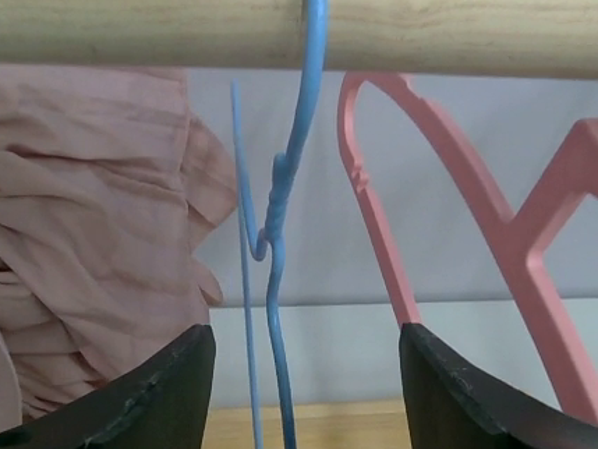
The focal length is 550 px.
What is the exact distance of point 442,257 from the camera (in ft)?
2.286

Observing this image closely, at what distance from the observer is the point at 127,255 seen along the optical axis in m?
0.261

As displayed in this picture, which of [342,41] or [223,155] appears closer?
[342,41]

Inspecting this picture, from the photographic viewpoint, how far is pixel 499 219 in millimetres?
203

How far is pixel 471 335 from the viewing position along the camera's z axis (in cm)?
72.8

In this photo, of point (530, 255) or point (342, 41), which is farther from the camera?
point (530, 255)

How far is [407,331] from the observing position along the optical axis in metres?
0.136

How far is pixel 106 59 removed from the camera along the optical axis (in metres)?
0.109

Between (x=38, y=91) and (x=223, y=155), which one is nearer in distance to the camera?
(x=38, y=91)

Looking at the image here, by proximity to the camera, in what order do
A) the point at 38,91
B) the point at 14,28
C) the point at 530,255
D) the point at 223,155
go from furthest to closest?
the point at 223,155 > the point at 38,91 > the point at 530,255 > the point at 14,28

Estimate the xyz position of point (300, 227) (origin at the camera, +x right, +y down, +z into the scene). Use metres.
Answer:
(0.001, 0.004, 0.634)

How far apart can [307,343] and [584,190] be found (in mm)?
572

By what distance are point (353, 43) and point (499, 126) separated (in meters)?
0.476

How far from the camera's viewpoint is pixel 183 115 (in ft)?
1.109

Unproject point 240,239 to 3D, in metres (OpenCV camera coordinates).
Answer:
(-0.068, 0.017, 0.631)

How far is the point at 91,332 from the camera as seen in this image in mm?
247

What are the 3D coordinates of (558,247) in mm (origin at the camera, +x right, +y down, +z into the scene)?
(340, 30, 701)

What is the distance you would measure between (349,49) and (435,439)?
0.259 ft

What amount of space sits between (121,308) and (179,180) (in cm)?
10.7

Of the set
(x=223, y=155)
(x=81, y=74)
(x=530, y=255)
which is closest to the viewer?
(x=530, y=255)

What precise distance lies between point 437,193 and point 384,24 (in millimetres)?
517

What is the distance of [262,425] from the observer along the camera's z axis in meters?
0.596

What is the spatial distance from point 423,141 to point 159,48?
1.539ft
